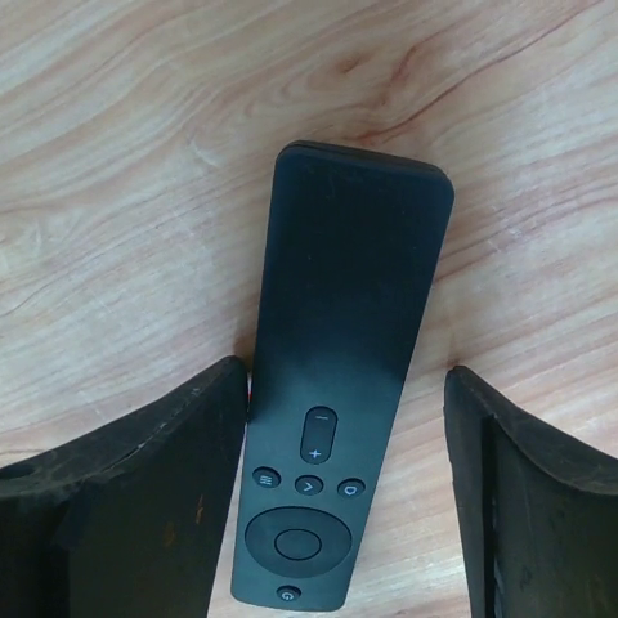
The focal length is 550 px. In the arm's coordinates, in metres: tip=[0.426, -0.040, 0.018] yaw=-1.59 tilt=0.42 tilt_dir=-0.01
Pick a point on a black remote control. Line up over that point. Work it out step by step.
Black remote control: at (361, 202)
Spot straight below the gripper: (343, 372)
Offset right in the image ~ 0.006 m
Offset up in the image ~ 0.049 m
Image right, in the arm's axes = (cos(yaw), sin(yaw)) = (cos(-1.59), sin(-1.59)) = (-0.019, -1.000)
Image up, in the arm's axes = (-sin(yaw), cos(yaw)) = (1.000, -0.019)
Move = offset right * image right + offset up * image up = 0.006 * (-0.019, -1.000) + 0.049 * (1.000, -0.019) = (0.049, -0.007) m
Target = tip + move = (0.426, -0.040) + (0.049, -0.007) = (0.475, -0.047) m
Length of the move = sqrt(0.049**2 + (-0.007)**2) = 0.049 m
Lined up before the move (within 0.02 m)? 0.049 >= 0.02, so no
